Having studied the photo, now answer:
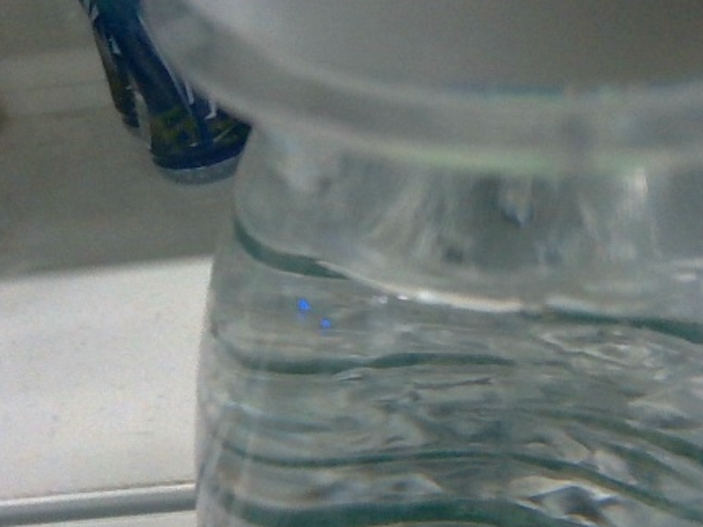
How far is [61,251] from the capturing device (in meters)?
0.385

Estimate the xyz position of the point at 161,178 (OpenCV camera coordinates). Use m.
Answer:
(-0.122, -0.056, 0.431)

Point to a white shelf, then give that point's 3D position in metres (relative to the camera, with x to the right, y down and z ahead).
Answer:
(33, 378), at (-0.142, 0.051, 0.310)

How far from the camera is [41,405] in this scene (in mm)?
297

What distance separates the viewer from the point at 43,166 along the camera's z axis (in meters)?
0.466

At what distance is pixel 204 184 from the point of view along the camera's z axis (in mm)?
414

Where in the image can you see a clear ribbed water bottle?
(539, 361)

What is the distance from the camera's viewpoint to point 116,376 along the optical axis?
30.2 cm

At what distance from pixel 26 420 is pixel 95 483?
0.053 m

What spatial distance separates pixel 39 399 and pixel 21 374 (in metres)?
0.021

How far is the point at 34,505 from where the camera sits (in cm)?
26.0

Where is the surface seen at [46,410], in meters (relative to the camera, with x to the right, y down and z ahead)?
(-0.129, 0.062, 0.294)

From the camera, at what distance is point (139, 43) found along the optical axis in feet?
1.155

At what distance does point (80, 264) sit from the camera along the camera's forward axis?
1.220 ft
